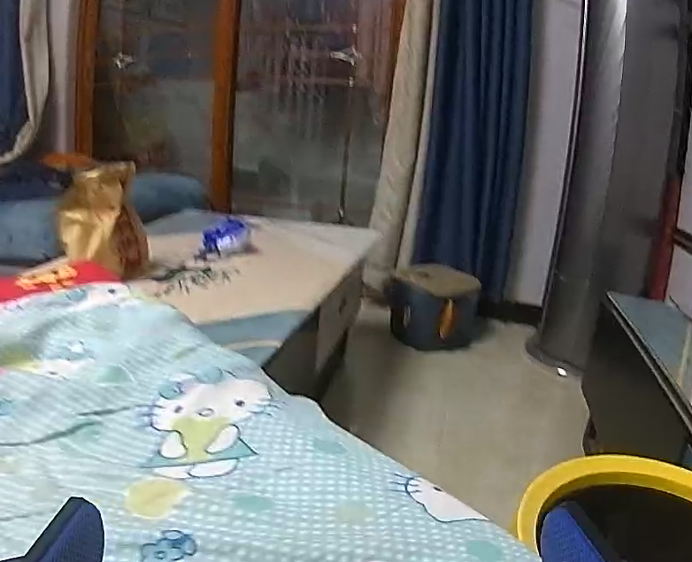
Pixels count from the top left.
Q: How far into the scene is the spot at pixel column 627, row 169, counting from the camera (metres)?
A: Approx. 1.626 metres.
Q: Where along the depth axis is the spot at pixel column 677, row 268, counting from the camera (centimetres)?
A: Approx. 167.6 centimetres.
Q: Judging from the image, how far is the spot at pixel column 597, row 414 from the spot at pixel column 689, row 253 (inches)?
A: Approx. 31.5 inches.
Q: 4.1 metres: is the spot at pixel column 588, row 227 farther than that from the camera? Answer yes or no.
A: No.
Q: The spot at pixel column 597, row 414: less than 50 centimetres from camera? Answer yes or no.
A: No.
